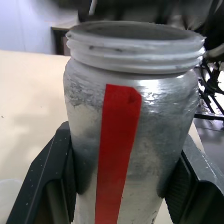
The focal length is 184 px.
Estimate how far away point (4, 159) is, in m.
0.29
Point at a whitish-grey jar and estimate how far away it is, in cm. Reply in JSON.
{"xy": [141, 117], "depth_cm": 5.4}
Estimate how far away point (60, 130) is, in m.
0.08
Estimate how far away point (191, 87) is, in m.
0.06
